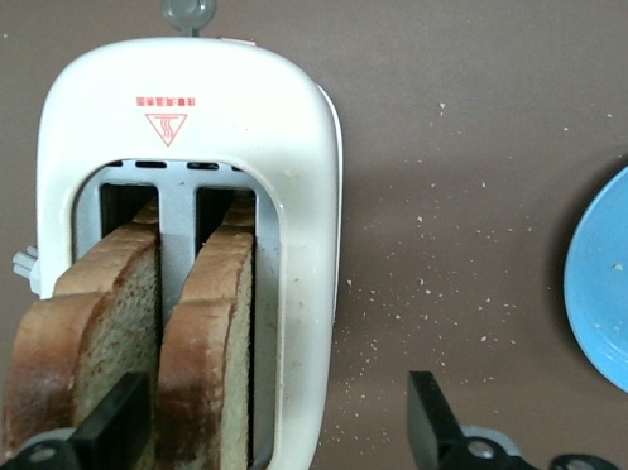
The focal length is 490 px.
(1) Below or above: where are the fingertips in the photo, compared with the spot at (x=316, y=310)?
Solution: below
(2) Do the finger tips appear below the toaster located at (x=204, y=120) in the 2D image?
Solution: yes
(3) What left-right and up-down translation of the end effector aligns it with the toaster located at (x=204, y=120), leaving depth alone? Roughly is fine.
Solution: left: 3 centimetres / up: 9 centimetres
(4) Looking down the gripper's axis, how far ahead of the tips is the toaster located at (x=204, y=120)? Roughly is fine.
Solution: roughly 4 centimetres
